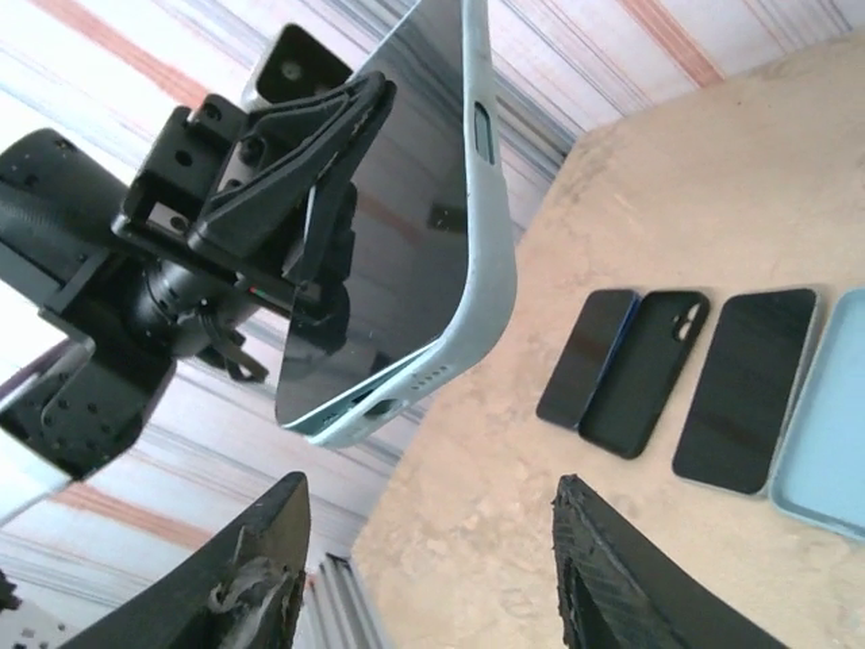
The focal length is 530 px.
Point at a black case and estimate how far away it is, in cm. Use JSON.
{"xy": [656, 372], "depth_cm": 43.7}
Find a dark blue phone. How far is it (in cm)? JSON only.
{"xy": [588, 354], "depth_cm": 51.5}
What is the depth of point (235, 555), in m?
0.072
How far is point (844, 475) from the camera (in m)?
0.289
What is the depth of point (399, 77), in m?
0.171
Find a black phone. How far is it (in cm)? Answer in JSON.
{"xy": [750, 386], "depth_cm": 35.8}
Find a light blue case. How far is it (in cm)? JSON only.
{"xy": [827, 419], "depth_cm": 31.0}
